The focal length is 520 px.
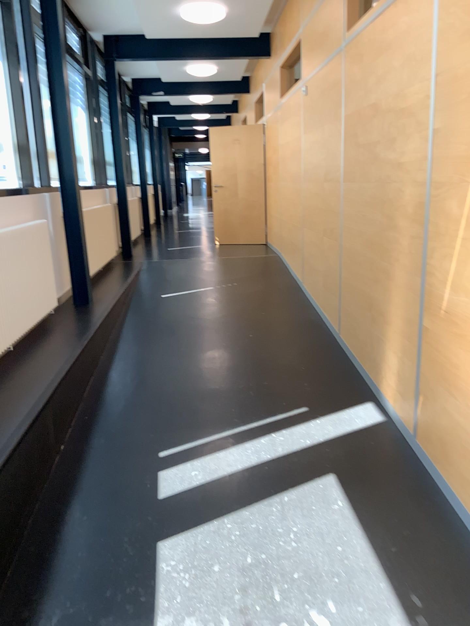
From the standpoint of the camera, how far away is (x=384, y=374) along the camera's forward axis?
3328mm

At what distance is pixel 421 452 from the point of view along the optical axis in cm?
281

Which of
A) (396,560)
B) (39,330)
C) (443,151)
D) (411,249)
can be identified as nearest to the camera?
(396,560)

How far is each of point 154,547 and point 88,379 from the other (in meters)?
1.73

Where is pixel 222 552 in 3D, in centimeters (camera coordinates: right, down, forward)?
(-5, 107, 227)

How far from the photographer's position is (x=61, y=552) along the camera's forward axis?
7.52ft

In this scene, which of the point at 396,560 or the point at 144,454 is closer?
the point at 396,560

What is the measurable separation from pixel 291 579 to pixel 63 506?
1180 mm

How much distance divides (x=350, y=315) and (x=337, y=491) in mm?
1759

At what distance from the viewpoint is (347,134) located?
12.8 ft

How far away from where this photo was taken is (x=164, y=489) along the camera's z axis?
8.84 ft

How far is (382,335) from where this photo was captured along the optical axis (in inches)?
132

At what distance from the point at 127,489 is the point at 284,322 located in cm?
263

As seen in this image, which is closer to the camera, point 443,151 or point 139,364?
point 443,151

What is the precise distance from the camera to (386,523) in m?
2.39

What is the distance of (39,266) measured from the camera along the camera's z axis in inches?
159

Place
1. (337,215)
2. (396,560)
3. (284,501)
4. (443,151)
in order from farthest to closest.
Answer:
1. (337,215)
2. (284,501)
3. (443,151)
4. (396,560)

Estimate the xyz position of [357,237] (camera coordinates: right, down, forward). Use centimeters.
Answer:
(90, -50, 380)

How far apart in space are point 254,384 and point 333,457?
3.30ft

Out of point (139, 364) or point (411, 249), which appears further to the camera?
point (139, 364)

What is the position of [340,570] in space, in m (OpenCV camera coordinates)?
(0.44, 1.09, 2.15)

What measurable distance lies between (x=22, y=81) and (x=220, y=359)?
287 centimetres

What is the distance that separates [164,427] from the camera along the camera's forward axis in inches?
128
